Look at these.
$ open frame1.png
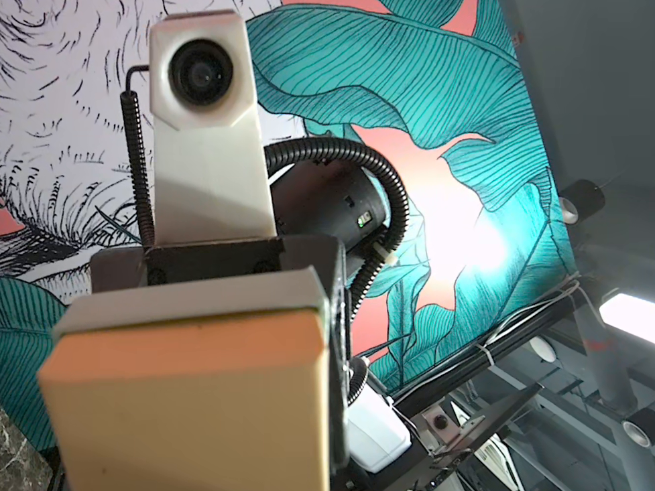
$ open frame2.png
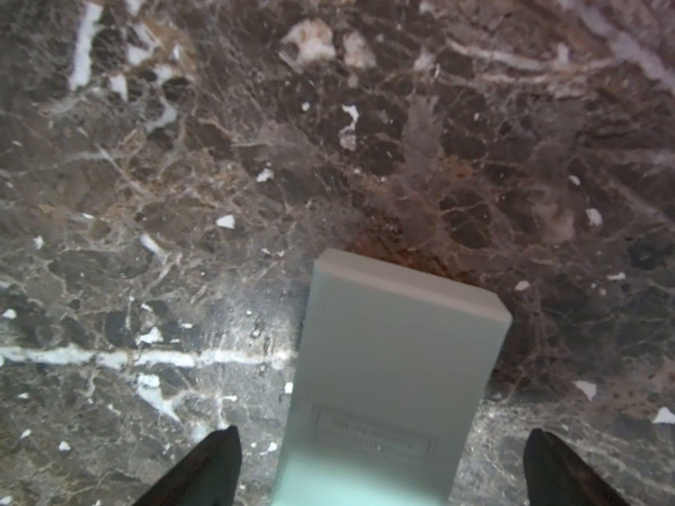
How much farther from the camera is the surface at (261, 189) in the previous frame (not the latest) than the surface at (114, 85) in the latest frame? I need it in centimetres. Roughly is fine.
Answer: 5
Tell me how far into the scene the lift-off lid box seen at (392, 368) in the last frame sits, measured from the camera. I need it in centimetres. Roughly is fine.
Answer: 9
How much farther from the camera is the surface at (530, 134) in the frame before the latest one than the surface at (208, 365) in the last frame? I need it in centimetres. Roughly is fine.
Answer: 73
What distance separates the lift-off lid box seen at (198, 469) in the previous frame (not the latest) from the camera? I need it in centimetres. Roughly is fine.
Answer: 7
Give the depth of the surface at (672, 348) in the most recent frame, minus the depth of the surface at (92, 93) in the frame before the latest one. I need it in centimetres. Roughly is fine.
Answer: -48
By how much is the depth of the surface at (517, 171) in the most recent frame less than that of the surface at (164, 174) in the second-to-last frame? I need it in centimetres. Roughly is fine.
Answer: 6
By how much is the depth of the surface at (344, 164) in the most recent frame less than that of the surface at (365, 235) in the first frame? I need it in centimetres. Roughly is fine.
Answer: 15
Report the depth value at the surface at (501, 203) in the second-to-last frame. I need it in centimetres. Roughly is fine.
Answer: 88
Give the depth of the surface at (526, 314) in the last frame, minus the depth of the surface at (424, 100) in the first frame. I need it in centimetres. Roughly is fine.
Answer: -66
